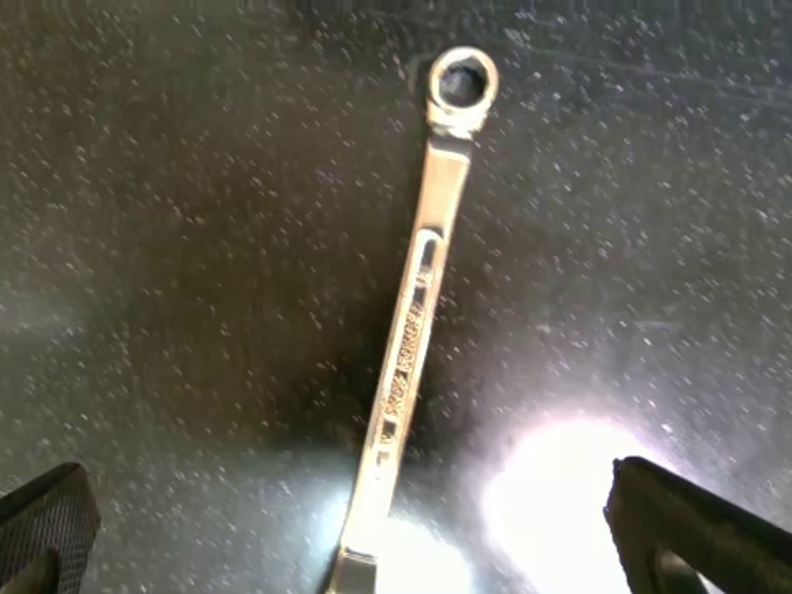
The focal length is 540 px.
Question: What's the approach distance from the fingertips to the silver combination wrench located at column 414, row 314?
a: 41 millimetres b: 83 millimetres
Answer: b

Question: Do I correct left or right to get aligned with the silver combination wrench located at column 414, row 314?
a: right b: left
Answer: a

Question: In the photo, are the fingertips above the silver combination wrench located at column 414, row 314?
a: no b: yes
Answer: a

